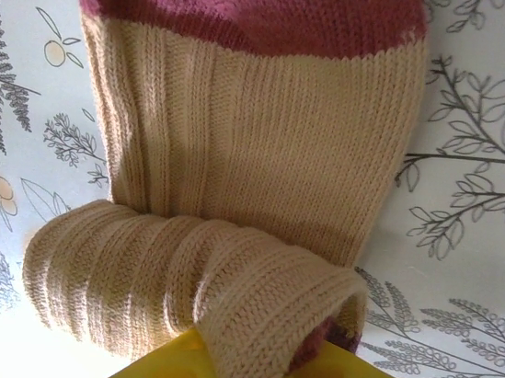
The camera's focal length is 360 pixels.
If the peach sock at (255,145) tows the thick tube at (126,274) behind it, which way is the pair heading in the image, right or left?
Right

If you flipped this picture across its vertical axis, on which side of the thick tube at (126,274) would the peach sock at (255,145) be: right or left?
Left

